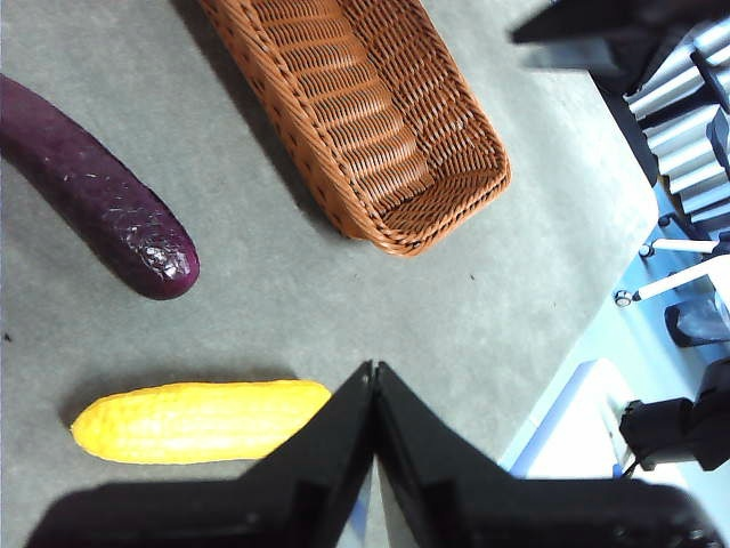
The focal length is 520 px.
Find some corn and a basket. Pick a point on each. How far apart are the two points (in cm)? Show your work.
Corn: at (200, 421), depth ≈ 24.6 cm
Basket: at (355, 109), depth ≈ 42.9 cm
Difference in the image plane ≈ 21.7 cm
Depth difference = 42.9 - 24.6 = 18.3 cm
Straight-line distance = √(difference in the image plane² + depth difference²) = √(21.7² + 18.3²) = 28.4 cm
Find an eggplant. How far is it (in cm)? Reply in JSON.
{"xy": [97, 188], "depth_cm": 25.5}
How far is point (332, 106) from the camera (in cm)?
41.3
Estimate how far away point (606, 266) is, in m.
0.634
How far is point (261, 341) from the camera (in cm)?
31.9
